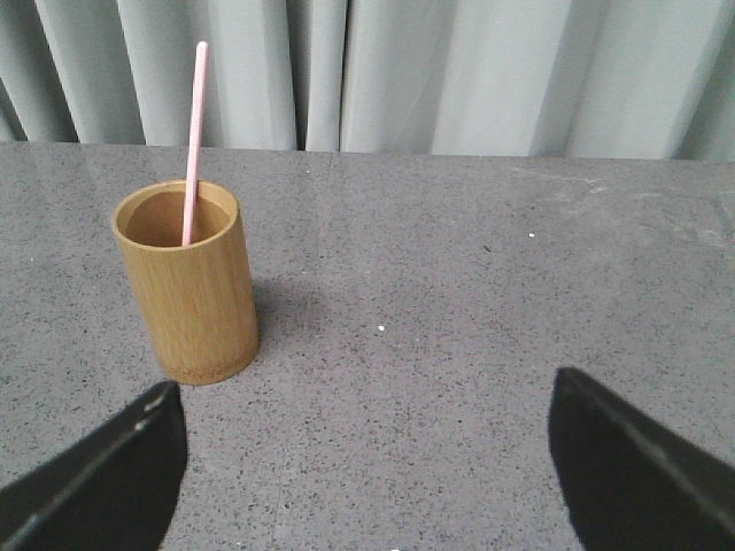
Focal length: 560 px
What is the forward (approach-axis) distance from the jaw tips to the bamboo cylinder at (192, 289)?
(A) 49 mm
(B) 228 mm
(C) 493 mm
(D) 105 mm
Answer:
B
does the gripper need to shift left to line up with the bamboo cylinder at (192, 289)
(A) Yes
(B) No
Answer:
A
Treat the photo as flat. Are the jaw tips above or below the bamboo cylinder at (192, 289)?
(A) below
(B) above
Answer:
A
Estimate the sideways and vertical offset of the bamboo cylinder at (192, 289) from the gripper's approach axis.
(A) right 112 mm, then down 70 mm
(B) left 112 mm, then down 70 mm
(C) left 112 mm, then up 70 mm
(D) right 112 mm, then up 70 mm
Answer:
B
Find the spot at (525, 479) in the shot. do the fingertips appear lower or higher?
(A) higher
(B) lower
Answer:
A
